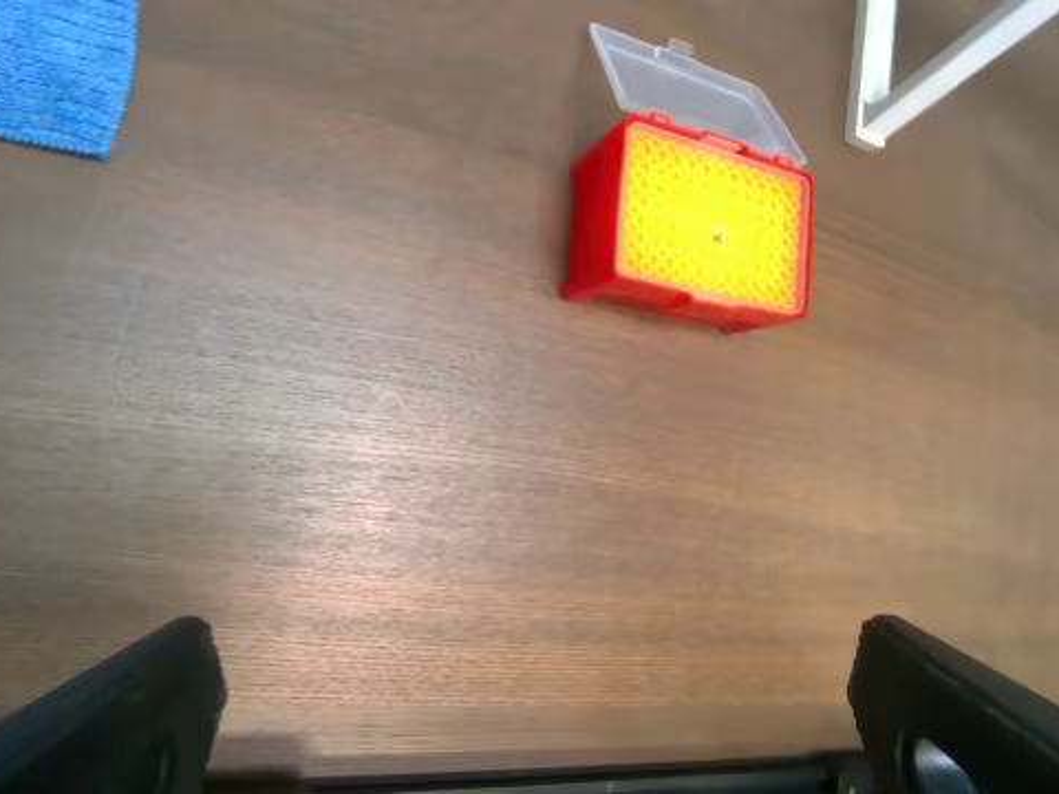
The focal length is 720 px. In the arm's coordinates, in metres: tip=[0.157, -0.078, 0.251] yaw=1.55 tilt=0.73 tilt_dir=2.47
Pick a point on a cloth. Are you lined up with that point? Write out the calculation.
Cloth: at (7, 69)
Going straight down, the gripper lands at: (287, 518)
Error right in the image ≈ -0.122 m
Error up in the image ≈ 0.186 m
Image right, in the arm's axes = (cos(yaw), sin(yaw)) = (cos(1.55), sin(1.55)) = (0.021, 1.000)
Image up, in the arm's axes = (-sin(yaw), cos(yaw)) = (-1.000, 0.021)
Move = error right * image right + error up * image up = -0.122 * (0.021, 1.000) + 0.186 * (-1.000, 0.021) = (-0.189, -0.118) m
Goal = tip + move = (0.157, -0.078) + (-0.189, -0.118) = (-0.032, -0.196) m
Length of the move = sqrt((-0.189)^2 + (-0.118)^2) = 0.223 m
Lined up (within 0.02 m)? 0.223 >= 0.02, so no
